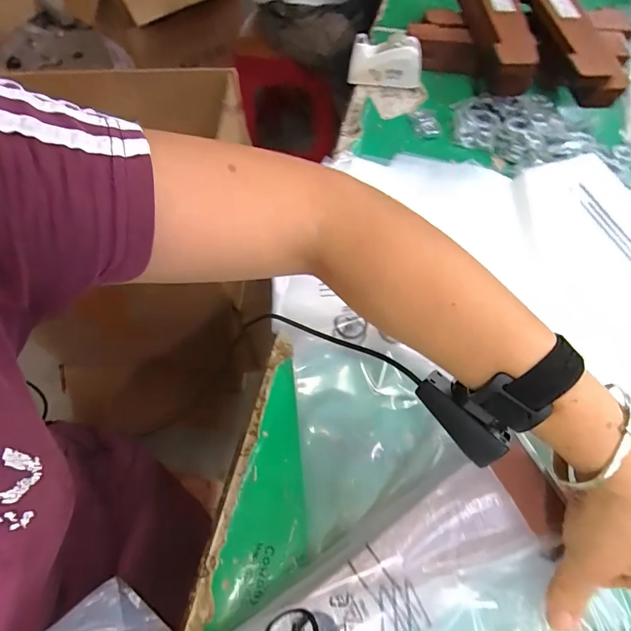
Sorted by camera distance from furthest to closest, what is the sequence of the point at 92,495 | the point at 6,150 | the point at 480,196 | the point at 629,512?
the point at 480,196, the point at 92,495, the point at 629,512, the point at 6,150

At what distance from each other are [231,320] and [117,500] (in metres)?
0.31

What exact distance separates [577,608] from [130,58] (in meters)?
1.55

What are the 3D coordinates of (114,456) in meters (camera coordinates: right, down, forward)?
(-0.224, 0.158, 0.419)

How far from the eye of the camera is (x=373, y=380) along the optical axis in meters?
0.37

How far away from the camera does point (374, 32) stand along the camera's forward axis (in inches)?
29.39

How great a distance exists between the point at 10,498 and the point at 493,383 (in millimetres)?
268

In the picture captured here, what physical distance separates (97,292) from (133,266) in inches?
17.64

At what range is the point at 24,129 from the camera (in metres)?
0.15

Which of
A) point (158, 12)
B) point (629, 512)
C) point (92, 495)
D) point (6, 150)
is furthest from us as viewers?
point (158, 12)

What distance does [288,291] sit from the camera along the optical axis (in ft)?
1.34

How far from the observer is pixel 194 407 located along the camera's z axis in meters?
0.84

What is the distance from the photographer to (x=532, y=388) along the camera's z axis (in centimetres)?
21.1

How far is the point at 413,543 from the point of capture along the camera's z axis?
0.839 feet

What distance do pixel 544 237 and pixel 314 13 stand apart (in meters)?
0.94

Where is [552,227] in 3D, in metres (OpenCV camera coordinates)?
(0.280, -0.104, 0.445)

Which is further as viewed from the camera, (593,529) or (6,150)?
(593,529)

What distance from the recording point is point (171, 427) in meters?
0.86

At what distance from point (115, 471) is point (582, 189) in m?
0.64

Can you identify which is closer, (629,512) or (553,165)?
(629,512)

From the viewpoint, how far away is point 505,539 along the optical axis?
257 mm

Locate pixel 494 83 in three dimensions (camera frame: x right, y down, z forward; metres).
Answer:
(0.273, -0.354, 0.573)

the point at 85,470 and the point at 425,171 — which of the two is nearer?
the point at 85,470
